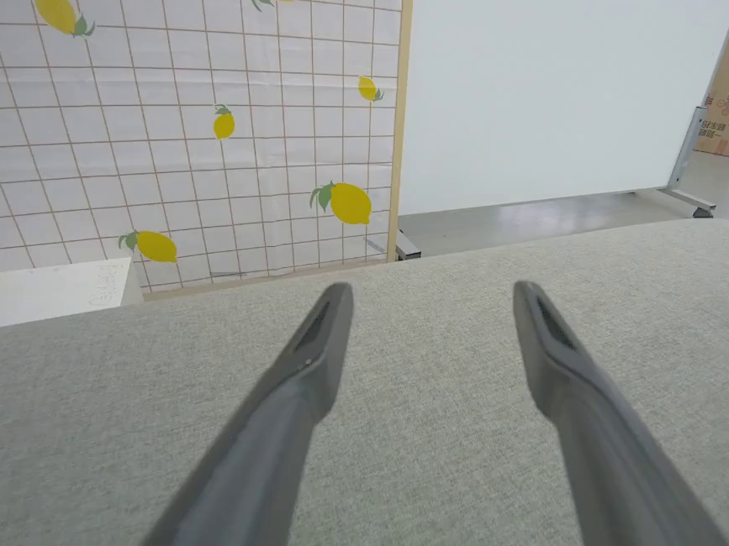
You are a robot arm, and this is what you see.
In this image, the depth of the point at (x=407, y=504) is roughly 152 mm.
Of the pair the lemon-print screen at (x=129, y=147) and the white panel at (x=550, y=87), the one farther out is the white panel.
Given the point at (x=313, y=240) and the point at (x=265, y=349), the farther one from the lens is the point at (x=313, y=240).
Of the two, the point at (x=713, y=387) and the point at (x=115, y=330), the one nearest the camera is the point at (x=713, y=387).
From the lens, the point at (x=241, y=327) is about 250 mm away.
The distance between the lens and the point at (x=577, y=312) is 258 mm.
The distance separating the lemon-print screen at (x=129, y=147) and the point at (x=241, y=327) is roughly 520 mm.
